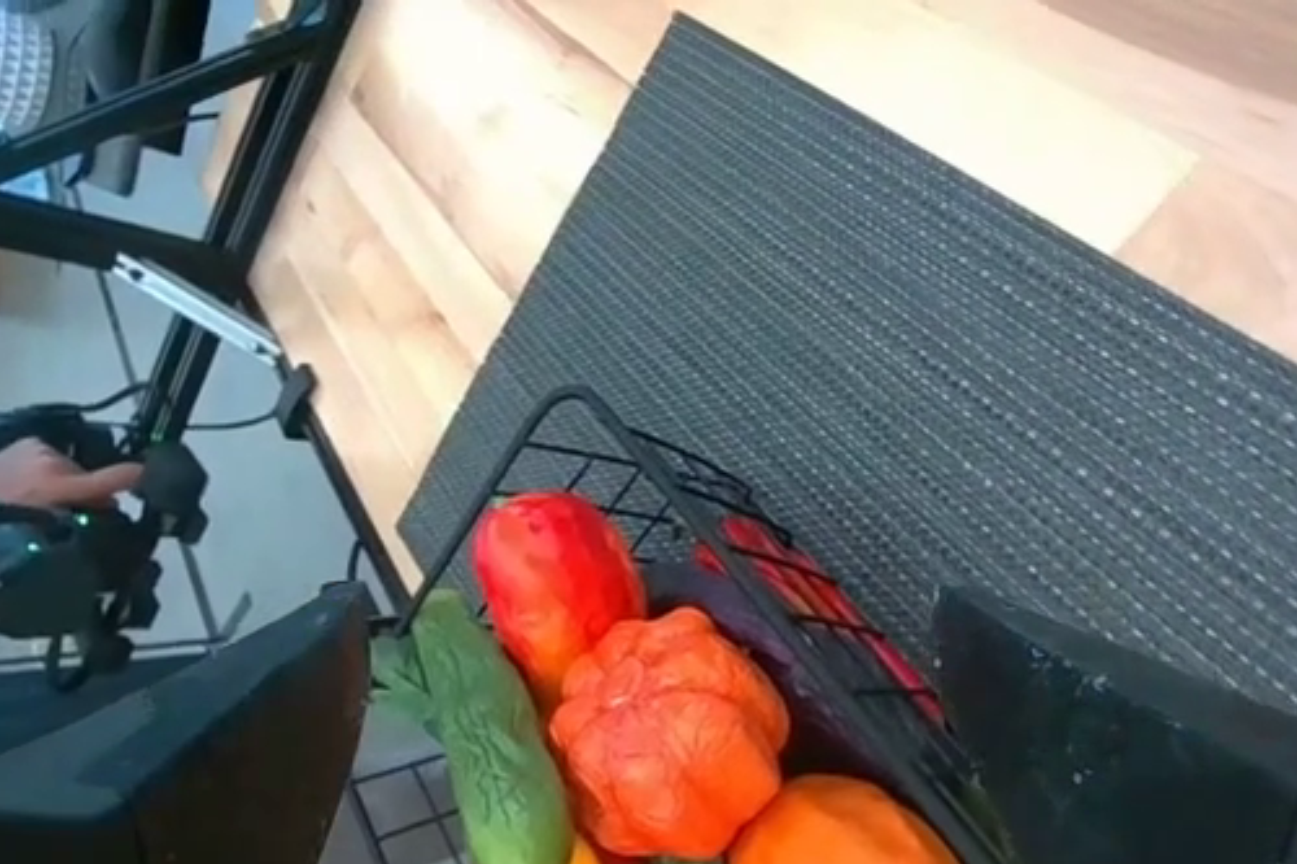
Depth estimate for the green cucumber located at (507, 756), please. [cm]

26.2 centimetres

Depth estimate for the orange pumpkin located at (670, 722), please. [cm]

25.5 centimetres

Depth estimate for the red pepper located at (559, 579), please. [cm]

30.1 centimetres

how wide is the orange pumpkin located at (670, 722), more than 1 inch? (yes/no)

yes

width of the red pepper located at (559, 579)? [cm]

5.7 centimetres

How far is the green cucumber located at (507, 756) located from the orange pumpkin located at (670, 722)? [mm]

52 millimetres

